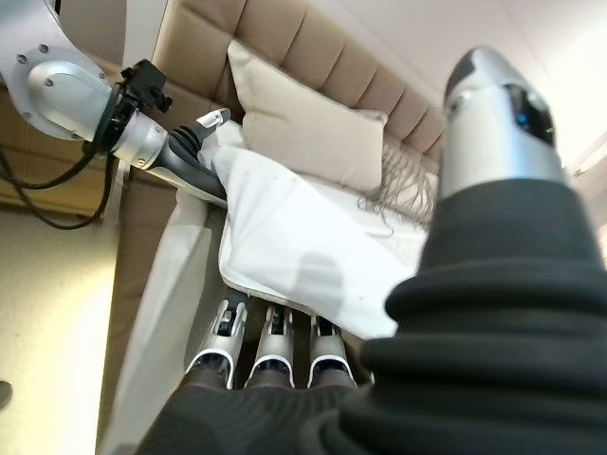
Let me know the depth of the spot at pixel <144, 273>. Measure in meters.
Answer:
0.570 meters
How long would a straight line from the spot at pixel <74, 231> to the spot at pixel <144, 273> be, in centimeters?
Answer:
35.4 centimeters
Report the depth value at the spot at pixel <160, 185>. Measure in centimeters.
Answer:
76.7 centimeters
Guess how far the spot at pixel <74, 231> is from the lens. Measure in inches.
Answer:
30.1 inches
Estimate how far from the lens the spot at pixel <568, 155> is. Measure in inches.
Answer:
75.7 inches
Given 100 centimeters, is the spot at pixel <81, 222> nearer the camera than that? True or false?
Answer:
True
